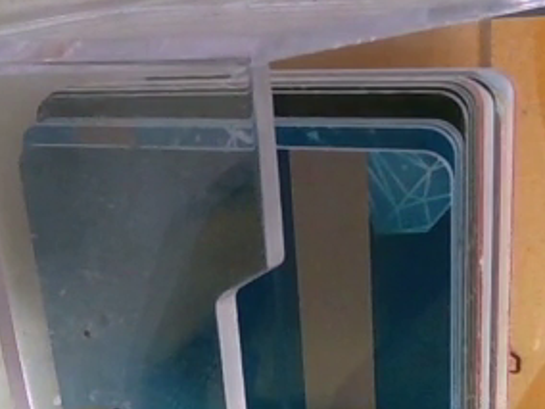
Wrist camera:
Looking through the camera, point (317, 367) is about 9 centimeters away.
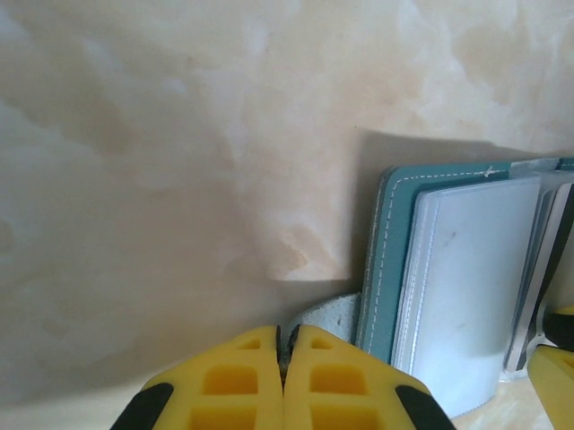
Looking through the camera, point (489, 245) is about 12 centimeters away.
